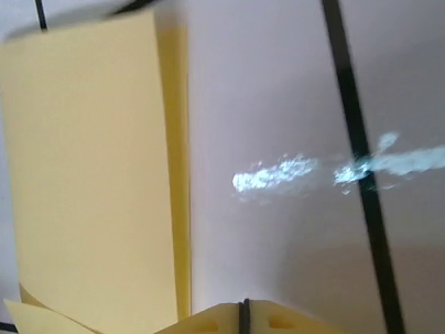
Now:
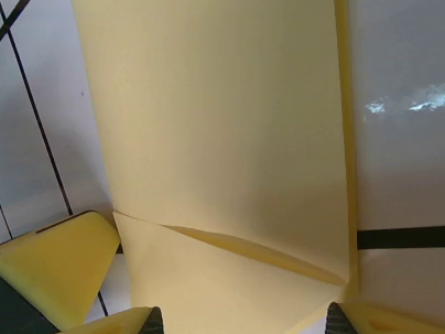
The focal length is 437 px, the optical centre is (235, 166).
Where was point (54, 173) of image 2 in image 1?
out of view
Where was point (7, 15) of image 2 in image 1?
out of view
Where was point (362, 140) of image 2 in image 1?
[190, 295]
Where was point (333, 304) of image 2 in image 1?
on the gripper
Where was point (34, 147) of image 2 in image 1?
out of view
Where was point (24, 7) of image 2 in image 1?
out of view
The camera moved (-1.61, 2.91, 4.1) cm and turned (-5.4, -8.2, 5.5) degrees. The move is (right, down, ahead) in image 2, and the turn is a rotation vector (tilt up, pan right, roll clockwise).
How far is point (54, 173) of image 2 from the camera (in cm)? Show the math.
Same point in image 1: out of view, so can't triangulate
Depth by eye ≈ 18.7 cm
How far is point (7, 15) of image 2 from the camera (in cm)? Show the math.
Same point in image 1: out of view, so can't triangulate
Depth by eye ≈ 17.7 cm
